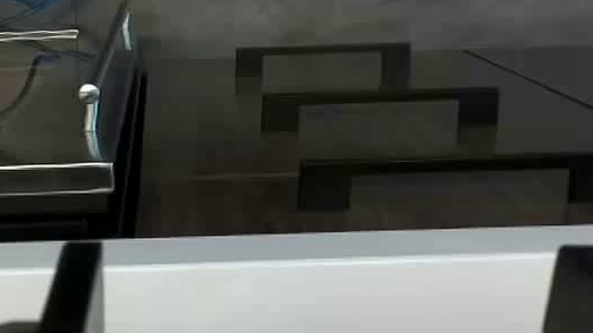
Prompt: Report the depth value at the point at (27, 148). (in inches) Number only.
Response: 21.3

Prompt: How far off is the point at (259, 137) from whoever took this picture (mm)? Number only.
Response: 787

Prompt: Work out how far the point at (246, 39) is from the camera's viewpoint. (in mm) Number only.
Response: 1250

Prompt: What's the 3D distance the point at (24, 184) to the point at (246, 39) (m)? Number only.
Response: 0.784

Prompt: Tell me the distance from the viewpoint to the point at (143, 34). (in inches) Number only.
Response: 48.3

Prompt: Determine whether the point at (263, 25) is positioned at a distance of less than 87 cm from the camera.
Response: No

